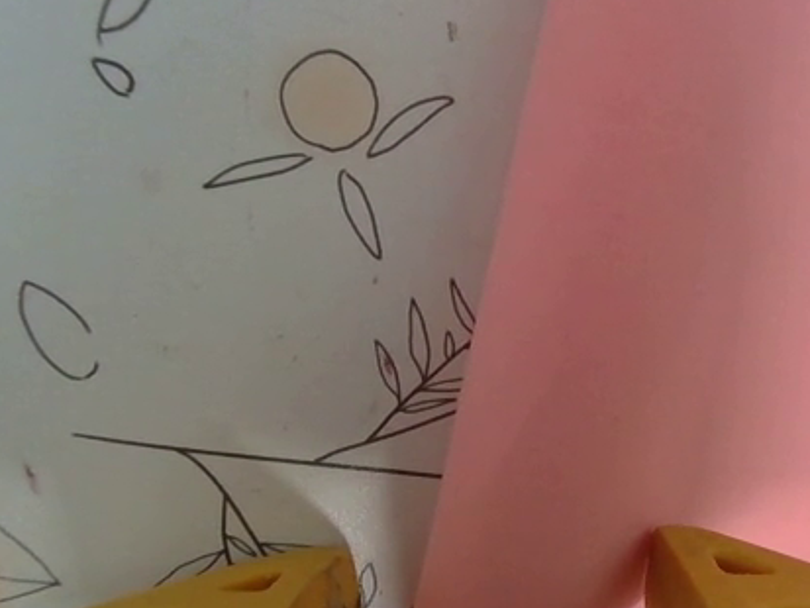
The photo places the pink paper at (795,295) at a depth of 3.7 in.
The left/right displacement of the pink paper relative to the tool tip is 1.4 in to the right.
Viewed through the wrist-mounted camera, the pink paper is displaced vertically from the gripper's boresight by 1.2 in up.
